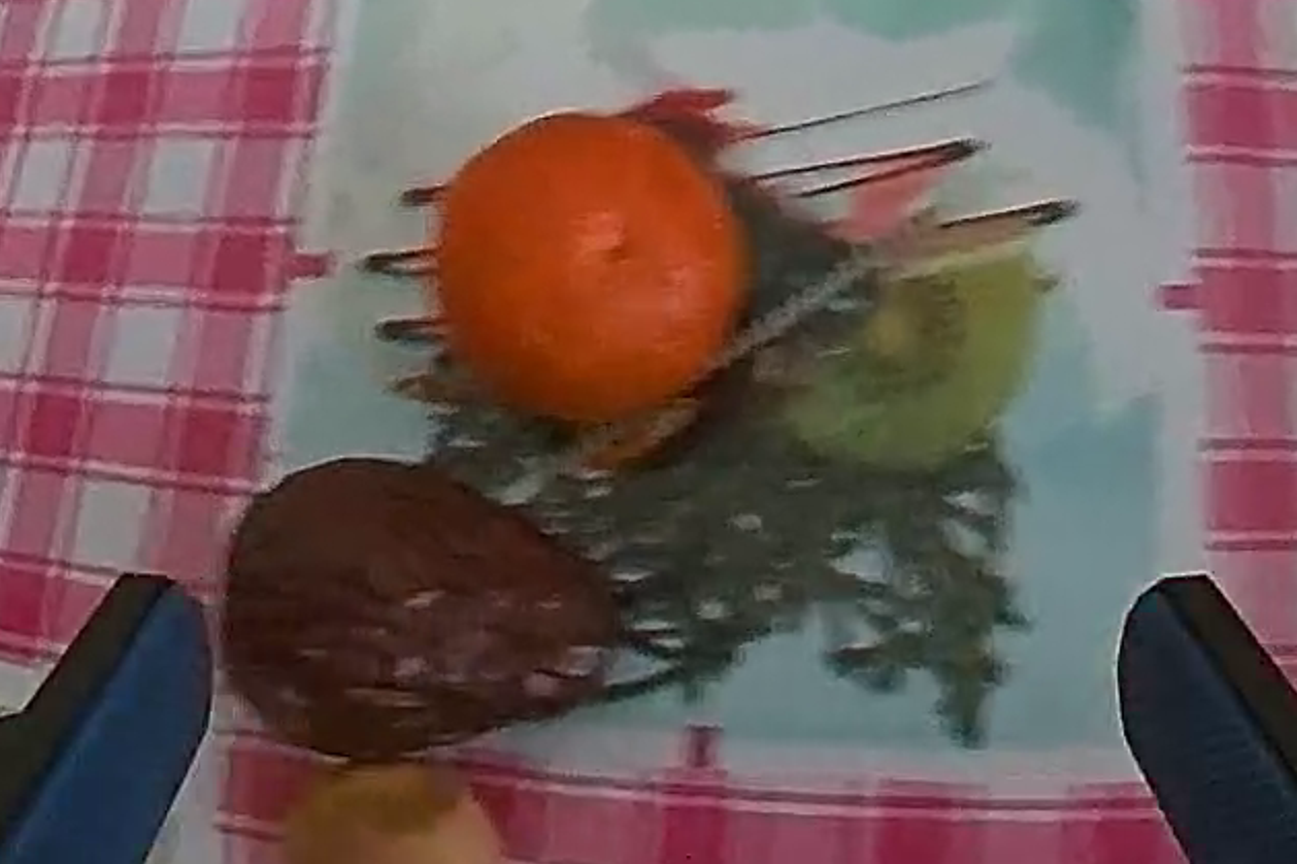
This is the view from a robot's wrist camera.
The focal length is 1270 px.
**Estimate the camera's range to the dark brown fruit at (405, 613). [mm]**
Approx. 128 mm

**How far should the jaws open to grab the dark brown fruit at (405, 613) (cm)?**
Approx. 4 cm

